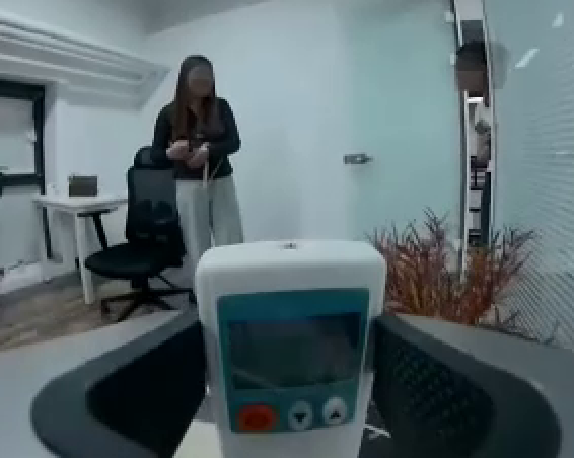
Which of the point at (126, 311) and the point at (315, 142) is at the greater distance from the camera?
The point at (315, 142).
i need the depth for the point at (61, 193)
2.5 m.
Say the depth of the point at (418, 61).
2.0 m.
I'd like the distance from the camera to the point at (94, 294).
2.3 m.
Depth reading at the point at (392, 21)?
2.0 m.
